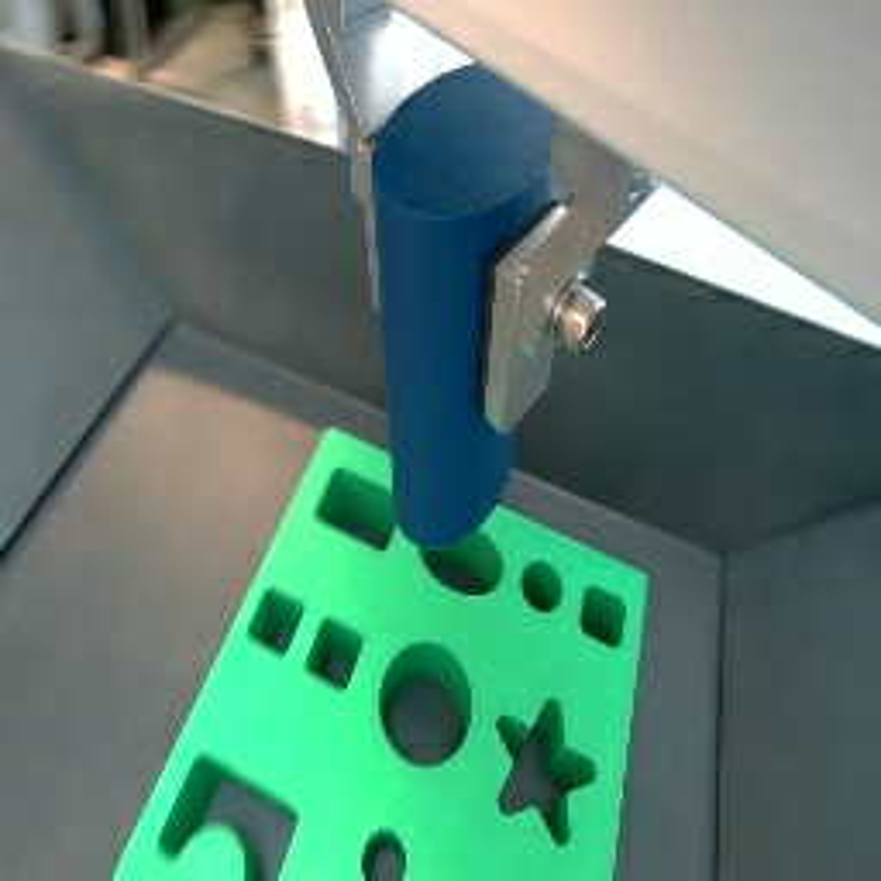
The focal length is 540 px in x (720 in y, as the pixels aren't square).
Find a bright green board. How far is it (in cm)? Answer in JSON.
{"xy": [524, 624], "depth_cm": 32.7}
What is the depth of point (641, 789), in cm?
33.4
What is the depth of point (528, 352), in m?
0.128
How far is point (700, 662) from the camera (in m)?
0.373
